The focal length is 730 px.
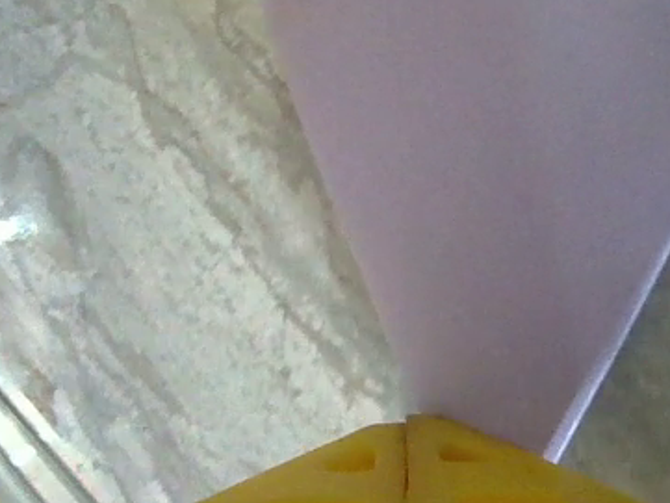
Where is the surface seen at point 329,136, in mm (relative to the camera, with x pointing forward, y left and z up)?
(93, 1, 15)

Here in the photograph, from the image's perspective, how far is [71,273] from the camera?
16.1 cm

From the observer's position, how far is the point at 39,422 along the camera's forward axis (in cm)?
20.8

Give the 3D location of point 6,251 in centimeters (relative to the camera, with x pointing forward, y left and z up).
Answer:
(18.2, 7.9, 0.0)

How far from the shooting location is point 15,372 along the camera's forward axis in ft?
0.681

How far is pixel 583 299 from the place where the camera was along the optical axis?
75 mm

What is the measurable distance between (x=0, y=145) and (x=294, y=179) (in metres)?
0.092

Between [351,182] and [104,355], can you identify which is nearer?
[351,182]

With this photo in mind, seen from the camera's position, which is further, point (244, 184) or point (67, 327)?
point (67, 327)

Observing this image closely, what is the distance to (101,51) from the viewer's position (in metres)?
0.122

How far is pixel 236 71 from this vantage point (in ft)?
0.330

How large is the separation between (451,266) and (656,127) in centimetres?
3.0

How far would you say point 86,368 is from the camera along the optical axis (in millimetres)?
173

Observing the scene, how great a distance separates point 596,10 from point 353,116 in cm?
3.4

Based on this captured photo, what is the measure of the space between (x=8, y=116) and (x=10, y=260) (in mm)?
42

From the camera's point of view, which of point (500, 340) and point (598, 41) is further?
point (500, 340)

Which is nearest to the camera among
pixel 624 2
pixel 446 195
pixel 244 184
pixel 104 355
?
pixel 624 2

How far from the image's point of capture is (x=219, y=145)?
10.9 centimetres

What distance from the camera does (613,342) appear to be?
75 mm

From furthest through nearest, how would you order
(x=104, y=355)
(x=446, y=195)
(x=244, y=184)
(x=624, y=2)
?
1. (x=104, y=355)
2. (x=244, y=184)
3. (x=446, y=195)
4. (x=624, y=2)

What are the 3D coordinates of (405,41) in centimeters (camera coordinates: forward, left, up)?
(7.9, -0.8, 2.3)

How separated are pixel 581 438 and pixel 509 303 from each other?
0.058 ft

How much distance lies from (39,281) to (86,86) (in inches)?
2.44
